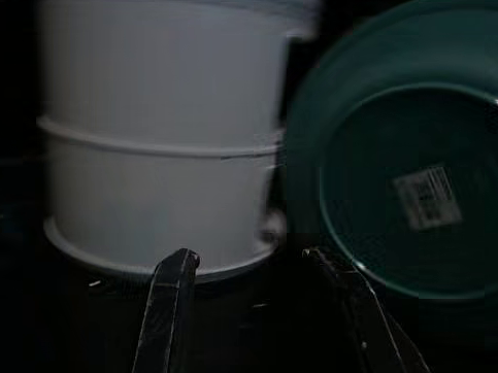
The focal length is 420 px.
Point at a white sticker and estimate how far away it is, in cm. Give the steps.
Position in the image: (429, 197)
Edges: (416, 171), (437, 227)
Span in the image = √((437 - 416)² + (227 - 171)²) = 60 px
Real span ≈ 3.6 cm
Depth = focal length · real span / span in the image = 420 · 3.6 / 60 = 25.2 cm
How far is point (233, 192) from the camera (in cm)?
31.6
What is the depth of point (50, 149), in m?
0.33
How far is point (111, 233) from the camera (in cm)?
31.5
